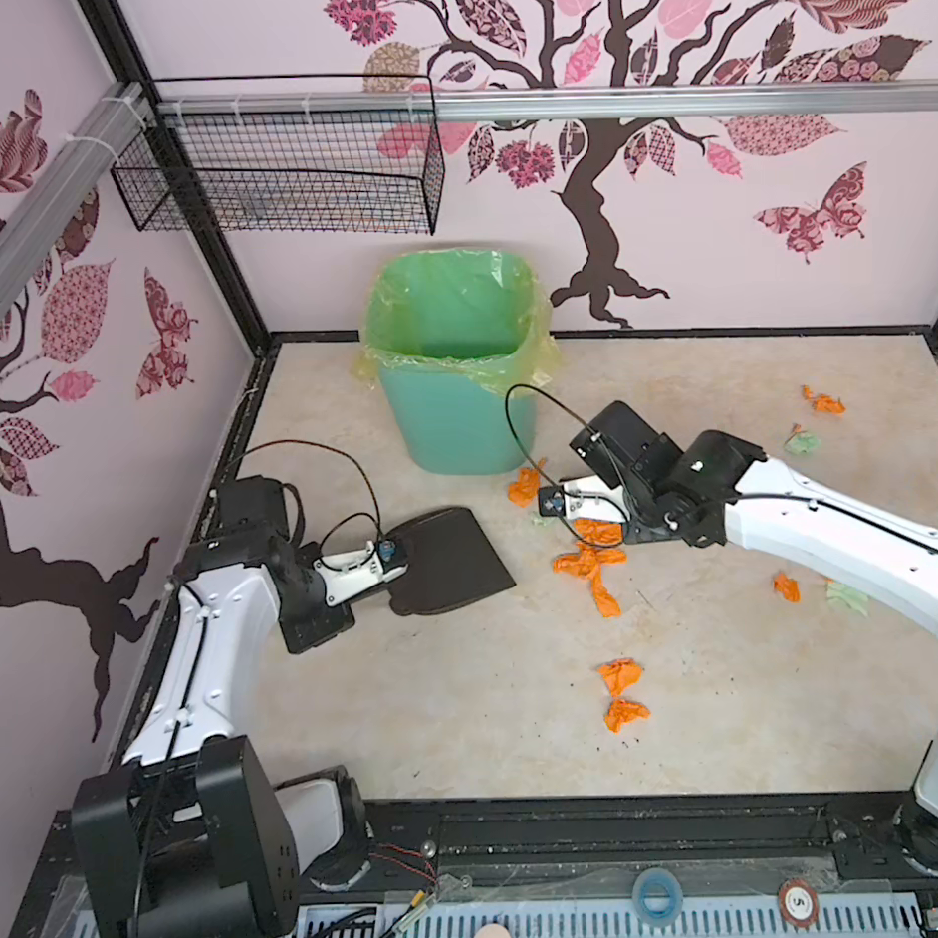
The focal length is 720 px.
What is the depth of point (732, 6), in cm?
87.1
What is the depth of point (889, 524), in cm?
51.2
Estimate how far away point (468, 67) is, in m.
0.923
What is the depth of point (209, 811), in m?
0.404
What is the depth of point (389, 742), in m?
0.830
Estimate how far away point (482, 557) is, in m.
0.932
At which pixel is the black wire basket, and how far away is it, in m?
(380, 172), 0.819 m
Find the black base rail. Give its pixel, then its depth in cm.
(433, 859), 74.5 cm
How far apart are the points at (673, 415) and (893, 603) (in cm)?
63.6
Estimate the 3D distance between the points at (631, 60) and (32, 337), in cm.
75.6
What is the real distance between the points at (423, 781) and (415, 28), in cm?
88.0
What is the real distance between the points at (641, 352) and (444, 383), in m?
0.447
